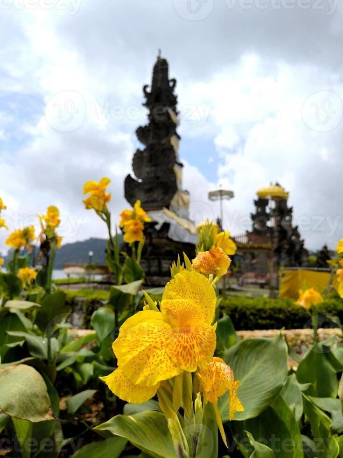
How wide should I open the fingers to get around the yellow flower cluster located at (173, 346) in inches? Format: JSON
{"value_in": 4.5}
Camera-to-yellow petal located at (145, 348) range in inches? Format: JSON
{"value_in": 12.3}
